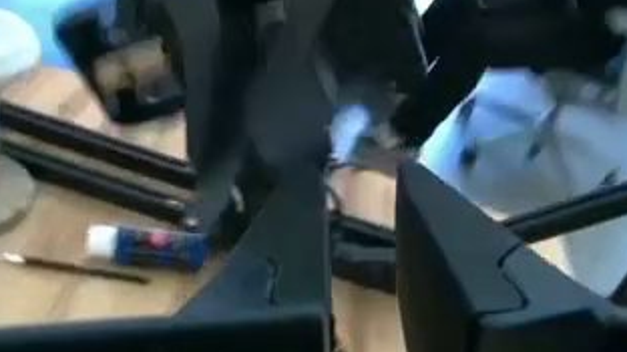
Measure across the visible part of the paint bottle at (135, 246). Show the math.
Physical size ≈ 10.3 cm
Edge pixels: (86, 242), (208, 253)
Size in pixels = √((208 - 86)² + (253 - 242)²) = 122 px
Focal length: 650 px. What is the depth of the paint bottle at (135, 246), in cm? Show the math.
Depth = focal length · physical size / size in pixels = 650 · 10.3 / 122 = 54.9 cm
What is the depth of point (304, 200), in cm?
9.2
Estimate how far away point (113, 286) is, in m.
0.542
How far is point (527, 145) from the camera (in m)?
2.584
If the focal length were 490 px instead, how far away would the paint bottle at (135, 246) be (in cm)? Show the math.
Depth = focal length · physical size / size in pixels = 490 · 10.3 / 122 = 41.4 cm
